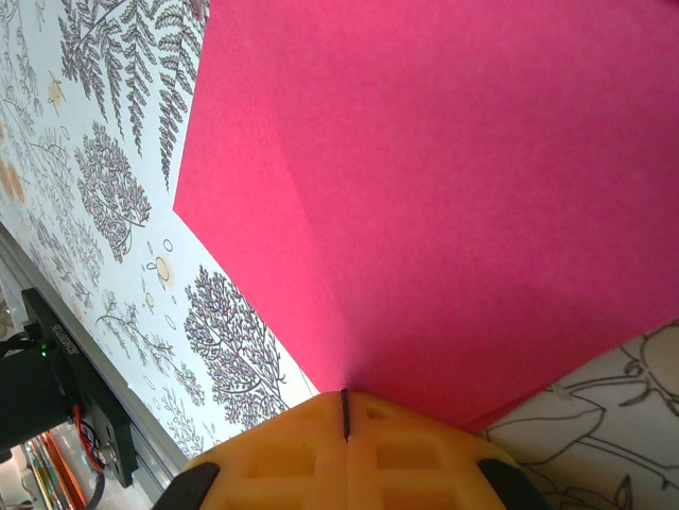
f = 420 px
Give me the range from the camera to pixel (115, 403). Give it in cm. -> ~26.1 centimetres
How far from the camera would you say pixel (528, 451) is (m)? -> ~0.065 metres
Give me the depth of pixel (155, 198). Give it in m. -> ~0.135 metres
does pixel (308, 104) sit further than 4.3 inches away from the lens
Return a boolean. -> false
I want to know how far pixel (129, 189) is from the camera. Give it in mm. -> ~148 millimetres
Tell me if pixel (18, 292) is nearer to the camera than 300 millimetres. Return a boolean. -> false
